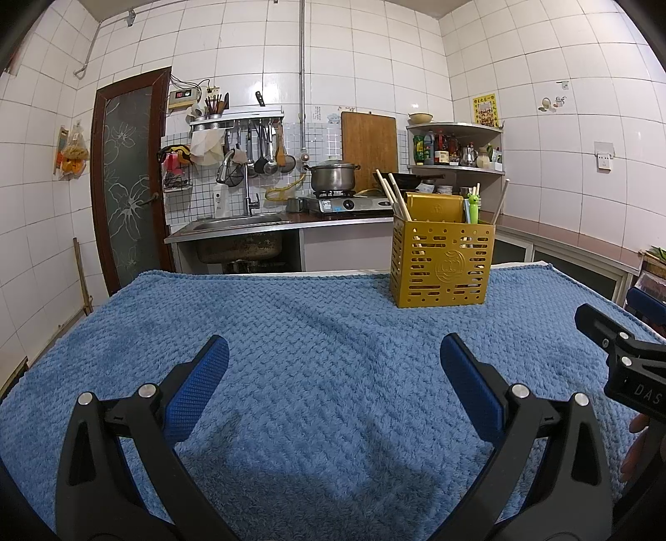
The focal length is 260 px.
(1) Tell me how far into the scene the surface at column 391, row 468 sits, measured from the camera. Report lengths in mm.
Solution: 136 mm.
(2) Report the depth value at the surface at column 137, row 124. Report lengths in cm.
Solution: 116.4 cm.
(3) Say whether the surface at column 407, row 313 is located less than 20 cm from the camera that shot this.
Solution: No.
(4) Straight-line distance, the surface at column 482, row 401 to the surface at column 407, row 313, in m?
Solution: 0.302 m.
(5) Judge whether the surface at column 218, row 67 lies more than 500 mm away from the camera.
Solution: Yes.
